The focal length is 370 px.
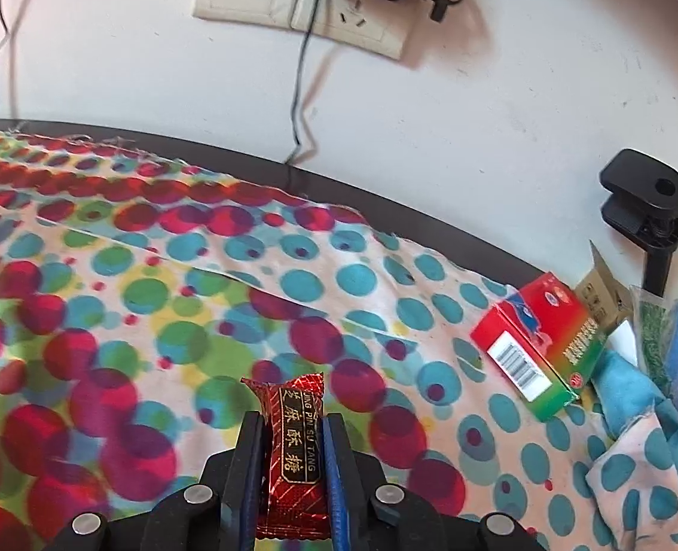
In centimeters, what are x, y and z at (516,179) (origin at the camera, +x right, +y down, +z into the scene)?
(16.6, -9.3, 30.9)

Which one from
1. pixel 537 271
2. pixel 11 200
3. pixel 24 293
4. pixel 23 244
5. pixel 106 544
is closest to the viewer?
pixel 106 544

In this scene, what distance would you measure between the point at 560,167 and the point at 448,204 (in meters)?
0.12

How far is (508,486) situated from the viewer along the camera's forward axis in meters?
0.15

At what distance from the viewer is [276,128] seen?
11.67 inches

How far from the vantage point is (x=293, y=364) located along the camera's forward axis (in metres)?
0.17

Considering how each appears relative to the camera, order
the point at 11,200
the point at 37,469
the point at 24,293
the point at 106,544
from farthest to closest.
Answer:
the point at 11,200
the point at 24,293
the point at 37,469
the point at 106,544

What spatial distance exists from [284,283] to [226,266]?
0.03 metres

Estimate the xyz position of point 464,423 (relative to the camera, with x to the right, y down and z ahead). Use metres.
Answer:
(0.066, 0.072, 0.169)

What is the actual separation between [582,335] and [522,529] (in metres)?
0.20

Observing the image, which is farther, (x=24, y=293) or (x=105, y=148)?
(x=105, y=148)

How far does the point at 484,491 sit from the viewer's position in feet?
0.47

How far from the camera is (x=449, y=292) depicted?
24.3cm

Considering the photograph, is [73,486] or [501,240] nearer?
[73,486]

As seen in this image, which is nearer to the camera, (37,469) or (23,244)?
(37,469)

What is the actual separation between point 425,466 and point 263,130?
10.97 inches

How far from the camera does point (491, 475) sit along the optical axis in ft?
0.49

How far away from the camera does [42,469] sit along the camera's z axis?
3.52 inches

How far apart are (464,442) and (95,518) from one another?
0.16 m

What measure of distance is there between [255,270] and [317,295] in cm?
3.8

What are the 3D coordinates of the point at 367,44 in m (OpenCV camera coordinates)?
(0.027, -0.176, 0.240)

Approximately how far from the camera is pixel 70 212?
0.20 metres

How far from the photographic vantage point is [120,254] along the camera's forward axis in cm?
18.2
